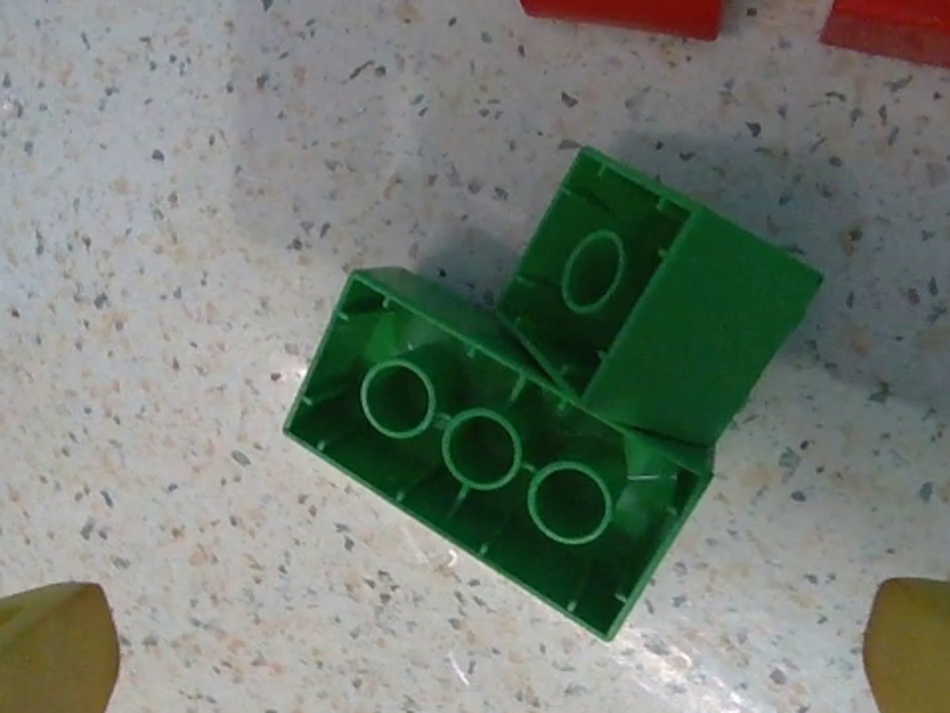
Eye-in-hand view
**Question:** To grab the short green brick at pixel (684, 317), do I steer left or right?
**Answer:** right

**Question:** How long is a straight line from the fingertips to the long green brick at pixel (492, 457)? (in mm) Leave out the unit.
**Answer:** 37

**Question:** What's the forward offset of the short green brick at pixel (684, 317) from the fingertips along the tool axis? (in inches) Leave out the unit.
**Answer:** 1.1

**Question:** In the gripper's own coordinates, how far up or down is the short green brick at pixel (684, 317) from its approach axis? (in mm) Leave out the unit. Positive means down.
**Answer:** -27

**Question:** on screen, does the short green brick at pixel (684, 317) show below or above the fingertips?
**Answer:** above

